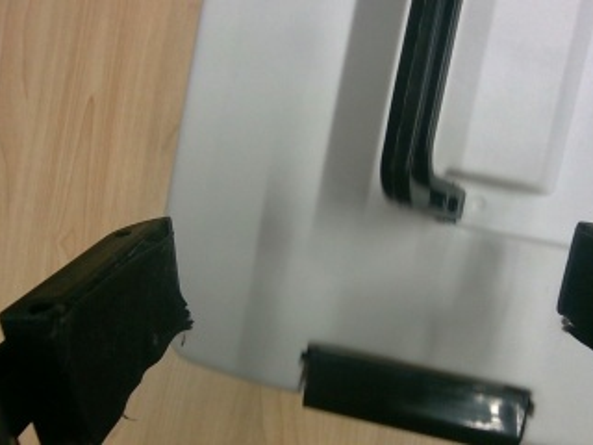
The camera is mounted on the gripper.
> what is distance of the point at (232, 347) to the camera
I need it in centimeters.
Approx. 13.4 cm
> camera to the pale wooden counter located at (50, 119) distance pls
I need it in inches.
Approx. 11.5 in
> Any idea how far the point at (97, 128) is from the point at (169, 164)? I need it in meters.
Approx. 0.057 m
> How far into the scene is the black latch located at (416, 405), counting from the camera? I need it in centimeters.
Approx. 11.8 cm
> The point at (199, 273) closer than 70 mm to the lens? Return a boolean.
False
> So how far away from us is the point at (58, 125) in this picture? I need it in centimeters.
Approx. 29.2 cm
